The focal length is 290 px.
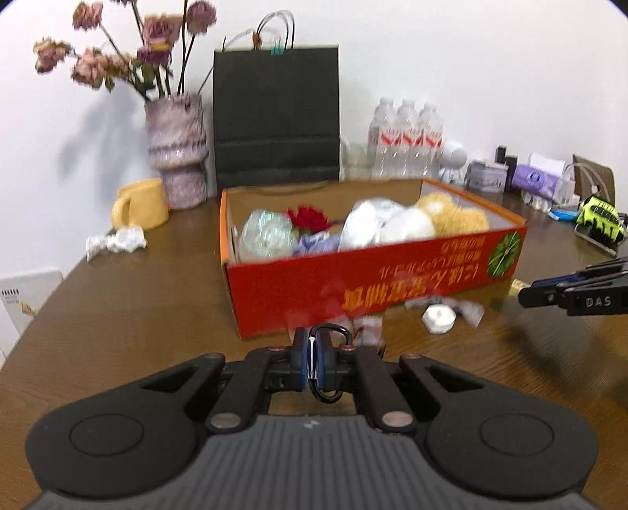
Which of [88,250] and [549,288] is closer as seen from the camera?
[549,288]

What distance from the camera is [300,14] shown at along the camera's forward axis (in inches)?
19.86

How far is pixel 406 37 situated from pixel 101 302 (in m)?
0.847

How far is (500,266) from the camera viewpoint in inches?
11.22

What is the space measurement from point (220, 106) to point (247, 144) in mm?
95

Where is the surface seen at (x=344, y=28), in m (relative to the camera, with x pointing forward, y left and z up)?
(0.538, -0.076, 0.564)

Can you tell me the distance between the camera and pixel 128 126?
1.808 ft

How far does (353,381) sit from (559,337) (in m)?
0.257

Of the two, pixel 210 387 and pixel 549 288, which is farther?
pixel 549 288

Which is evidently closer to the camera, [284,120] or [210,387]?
[210,387]

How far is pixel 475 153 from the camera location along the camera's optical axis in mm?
750

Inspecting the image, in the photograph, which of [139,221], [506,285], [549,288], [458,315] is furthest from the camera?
[139,221]

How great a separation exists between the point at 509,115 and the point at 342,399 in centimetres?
99.0

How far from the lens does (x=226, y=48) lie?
1.613 ft

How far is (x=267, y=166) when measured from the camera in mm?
561

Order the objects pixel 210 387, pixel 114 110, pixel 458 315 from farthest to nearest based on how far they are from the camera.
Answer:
1. pixel 114 110
2. pixel 458 315
3. pixel 210 387

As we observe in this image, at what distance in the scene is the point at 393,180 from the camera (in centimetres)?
44.8

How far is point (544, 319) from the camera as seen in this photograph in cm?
23.1

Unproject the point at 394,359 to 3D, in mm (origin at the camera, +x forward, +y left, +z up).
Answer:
(209, -63, -74)

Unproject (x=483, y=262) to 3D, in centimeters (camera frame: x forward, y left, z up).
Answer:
(27.1, -17.9, 0.0)

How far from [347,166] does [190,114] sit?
0.373 metres

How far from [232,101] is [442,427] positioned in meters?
0.589

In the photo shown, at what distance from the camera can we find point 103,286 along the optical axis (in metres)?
0.304
